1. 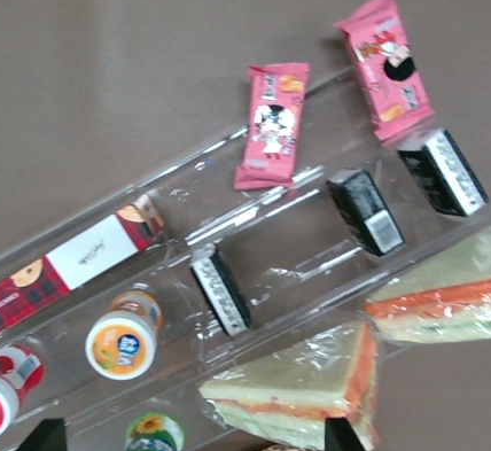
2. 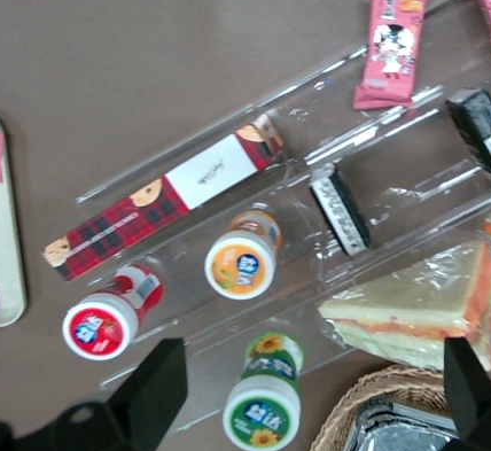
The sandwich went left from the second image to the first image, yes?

Yes

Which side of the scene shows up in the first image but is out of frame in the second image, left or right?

Right

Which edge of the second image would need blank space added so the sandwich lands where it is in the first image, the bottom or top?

Top

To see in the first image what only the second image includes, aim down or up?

Down

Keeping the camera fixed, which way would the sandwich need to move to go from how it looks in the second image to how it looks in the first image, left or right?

Left

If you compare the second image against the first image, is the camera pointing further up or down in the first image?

Up

